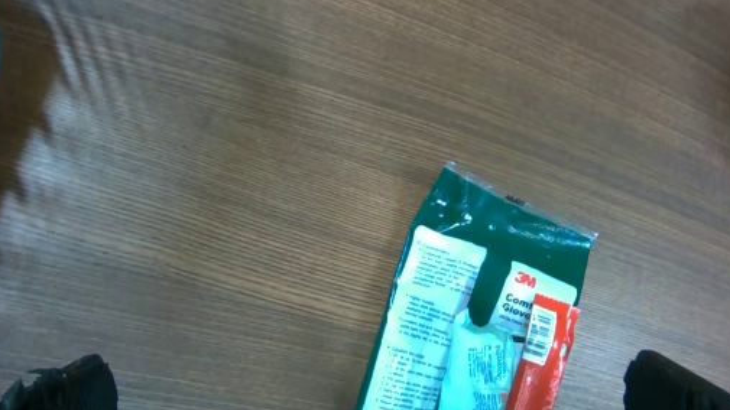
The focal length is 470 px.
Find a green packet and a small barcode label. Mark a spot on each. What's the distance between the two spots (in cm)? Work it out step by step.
Green packet: pixel (490, 254), depth ≈ 31.3 cm
Small barcode label: pixel (542, 326), depth ≈ 27.9 cm
Difference in the image plane ≈ 4.7 cm
Depth difference = 31.3 − 27.9 = 3.4 cm
Distance = √(difference in the image plane² + depth difference²) = √(4.7² + 3.4²) = 5.8 cm
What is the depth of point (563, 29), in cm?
35.7
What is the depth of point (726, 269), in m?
0.388
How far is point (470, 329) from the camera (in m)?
0.286
